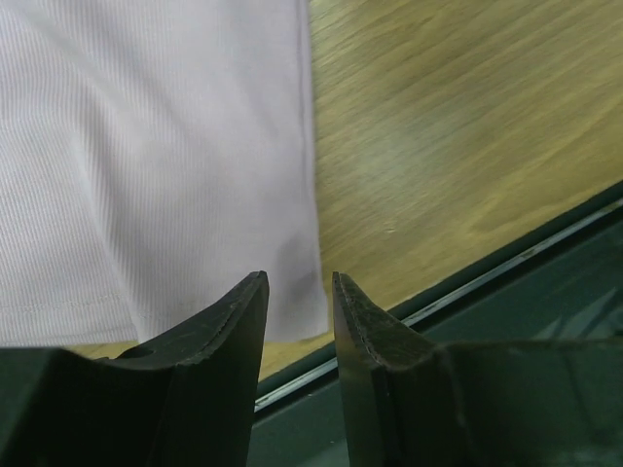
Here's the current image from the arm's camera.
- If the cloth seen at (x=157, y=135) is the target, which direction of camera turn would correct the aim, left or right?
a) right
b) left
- b
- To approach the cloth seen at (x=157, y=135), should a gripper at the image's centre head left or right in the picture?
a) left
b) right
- a
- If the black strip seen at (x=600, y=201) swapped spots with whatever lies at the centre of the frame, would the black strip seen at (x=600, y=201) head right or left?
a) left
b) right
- a
